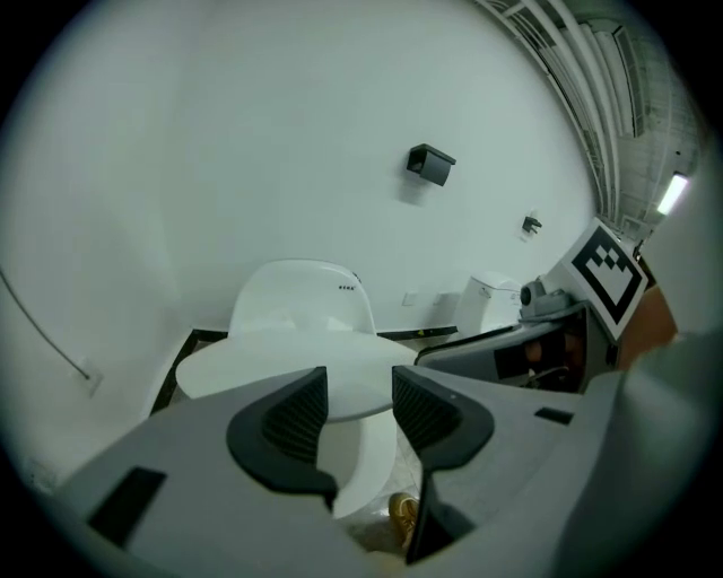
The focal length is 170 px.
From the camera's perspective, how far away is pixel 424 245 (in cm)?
85.4

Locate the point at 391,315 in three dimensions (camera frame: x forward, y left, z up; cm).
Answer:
(102.6, -18.6, -18.2)

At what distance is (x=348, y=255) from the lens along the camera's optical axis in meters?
0.779

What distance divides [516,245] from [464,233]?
2.170 feet

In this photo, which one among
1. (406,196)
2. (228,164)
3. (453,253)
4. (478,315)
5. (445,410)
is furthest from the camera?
(453,253)

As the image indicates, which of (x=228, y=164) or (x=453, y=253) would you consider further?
(x=453, y=253)

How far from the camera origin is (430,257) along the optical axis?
90.2 cm

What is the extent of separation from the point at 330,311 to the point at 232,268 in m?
0.533

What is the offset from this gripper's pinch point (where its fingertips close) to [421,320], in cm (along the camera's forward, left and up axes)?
(101.5, -41.1, -18.2)

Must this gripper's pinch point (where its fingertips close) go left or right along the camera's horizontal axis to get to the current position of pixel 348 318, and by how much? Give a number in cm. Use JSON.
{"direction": "left", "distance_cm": 4.7}

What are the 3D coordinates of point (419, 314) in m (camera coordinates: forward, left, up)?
(1.089, -0.388, -0.189)

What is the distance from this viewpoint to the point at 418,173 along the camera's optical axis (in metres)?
0.644

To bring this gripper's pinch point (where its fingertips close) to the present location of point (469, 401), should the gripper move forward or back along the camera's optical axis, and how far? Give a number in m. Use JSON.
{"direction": "back", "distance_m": 0.051}

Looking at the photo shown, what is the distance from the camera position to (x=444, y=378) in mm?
85

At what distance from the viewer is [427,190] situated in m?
0.717

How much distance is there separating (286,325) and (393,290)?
62.3 centimetres

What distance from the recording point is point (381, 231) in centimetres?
76.3

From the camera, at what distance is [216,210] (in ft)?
1.754

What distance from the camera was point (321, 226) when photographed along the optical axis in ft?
2.252

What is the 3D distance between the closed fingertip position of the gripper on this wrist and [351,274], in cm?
42.1

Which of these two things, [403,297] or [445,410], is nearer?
[445,410]

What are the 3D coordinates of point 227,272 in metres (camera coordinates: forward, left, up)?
(0.663, 0.610, 0.061)

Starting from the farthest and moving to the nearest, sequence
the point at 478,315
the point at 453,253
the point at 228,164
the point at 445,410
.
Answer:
the point at 453,253
the point at 478,315
the point at 228,164
the point at 445,410

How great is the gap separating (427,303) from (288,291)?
87.9 centimetres

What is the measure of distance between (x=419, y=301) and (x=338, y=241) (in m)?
0.632

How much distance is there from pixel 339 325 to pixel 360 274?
371mm

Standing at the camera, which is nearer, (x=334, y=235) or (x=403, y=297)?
(x=334, y=235)
